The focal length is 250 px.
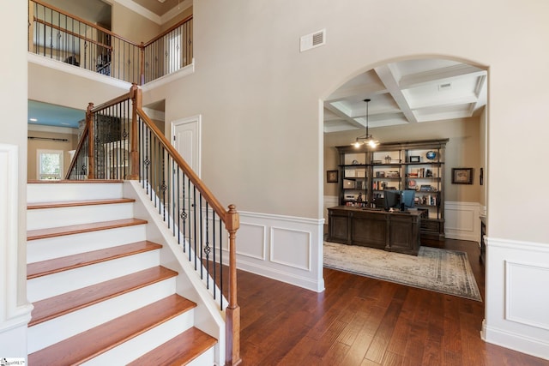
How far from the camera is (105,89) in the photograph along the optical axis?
18.9 feet

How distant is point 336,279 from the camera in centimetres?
358

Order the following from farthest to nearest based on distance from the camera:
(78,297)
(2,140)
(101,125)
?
(101,125), (78,297), (2,140)

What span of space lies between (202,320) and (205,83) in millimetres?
3760

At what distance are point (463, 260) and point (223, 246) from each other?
4.21 m

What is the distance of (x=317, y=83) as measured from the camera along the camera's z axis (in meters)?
3.18

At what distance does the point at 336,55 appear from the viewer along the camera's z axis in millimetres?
3041

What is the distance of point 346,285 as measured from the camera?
11.1ft

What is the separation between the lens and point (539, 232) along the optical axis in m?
2.06

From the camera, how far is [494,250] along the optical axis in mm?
2203

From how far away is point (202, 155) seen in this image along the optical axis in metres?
4.38

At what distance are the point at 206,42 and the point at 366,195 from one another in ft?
18.6

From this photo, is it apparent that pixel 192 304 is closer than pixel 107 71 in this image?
Yes

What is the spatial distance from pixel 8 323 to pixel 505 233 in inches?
129

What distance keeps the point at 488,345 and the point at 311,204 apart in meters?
2.07

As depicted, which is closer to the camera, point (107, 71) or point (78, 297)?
point (78, 297)

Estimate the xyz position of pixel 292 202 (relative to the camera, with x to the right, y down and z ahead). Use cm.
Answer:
(25, 27, 341)

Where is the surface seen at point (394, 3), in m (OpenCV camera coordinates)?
(1.27, -1.91, 2.68)

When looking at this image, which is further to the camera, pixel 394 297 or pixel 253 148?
pixel 253 148

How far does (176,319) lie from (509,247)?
2784mm

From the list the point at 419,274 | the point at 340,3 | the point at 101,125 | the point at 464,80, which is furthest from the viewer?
the point at 101,125

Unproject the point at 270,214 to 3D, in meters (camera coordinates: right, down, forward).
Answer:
(-0.06, 0.46, 3.61)

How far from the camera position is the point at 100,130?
19.9 feet
